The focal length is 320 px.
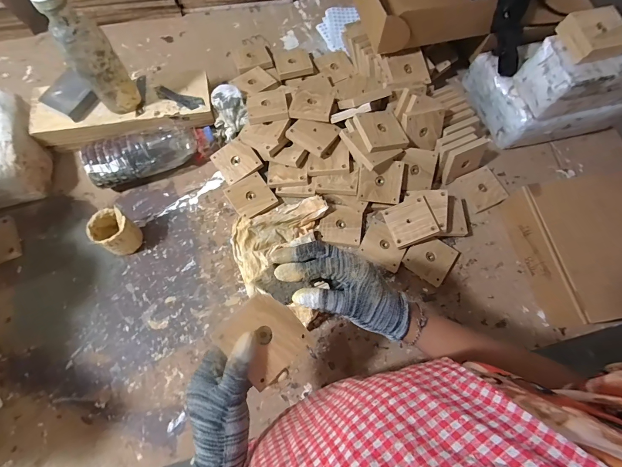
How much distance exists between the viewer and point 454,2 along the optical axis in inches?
27.59

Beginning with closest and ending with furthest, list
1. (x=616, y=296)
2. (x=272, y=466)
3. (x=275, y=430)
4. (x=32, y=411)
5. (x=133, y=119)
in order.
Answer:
1. (x=272, y=466)
2. (x=275, y=430)
3. (x=32, y=411)
4. (x=133, y=119)
5. (x=616, y=296)

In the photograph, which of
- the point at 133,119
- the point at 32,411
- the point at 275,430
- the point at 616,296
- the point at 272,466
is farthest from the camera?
the point at 616,296

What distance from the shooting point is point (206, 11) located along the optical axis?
2.711 ft

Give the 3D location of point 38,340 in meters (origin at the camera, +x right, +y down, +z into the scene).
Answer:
(-0.458, 0.180, 0.535)

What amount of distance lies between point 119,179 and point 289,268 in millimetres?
456

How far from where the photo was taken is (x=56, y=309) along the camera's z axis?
0.552m

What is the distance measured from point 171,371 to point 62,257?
30.3cm

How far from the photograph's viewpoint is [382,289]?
0.344m

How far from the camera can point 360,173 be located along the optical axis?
0.626 meters

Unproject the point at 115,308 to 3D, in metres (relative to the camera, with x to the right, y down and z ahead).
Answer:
(-0.346, 0.132, 0.562)

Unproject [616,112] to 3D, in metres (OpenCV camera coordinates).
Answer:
(0.673, -0.266, 0.701)

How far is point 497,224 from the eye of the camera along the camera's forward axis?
67.5 centimetres

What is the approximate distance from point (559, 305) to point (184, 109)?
80.1 cm

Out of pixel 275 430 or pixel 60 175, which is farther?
pixel 60 175

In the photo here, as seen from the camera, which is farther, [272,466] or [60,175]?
[60,175]

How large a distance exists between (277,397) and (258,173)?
41.8cm

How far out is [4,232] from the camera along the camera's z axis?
0.590 metres

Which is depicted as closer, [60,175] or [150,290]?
[150,290]

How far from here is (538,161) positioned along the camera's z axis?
727mm

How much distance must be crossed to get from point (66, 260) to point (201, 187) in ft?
0.912

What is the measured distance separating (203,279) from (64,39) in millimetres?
426

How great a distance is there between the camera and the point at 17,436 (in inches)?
18.68
